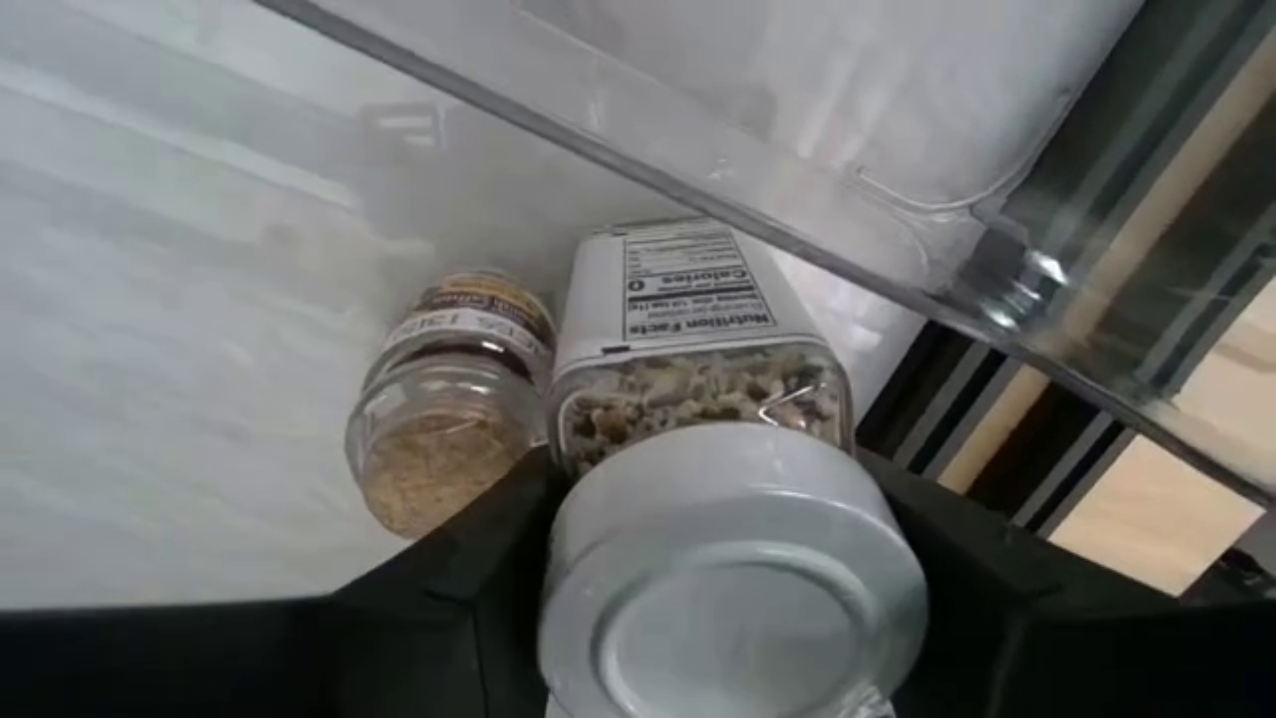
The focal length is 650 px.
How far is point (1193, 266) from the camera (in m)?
0.175
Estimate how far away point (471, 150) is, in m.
0.146
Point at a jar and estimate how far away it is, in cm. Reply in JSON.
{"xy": [445, 427], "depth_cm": 11.6}
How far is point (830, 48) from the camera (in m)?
0.147
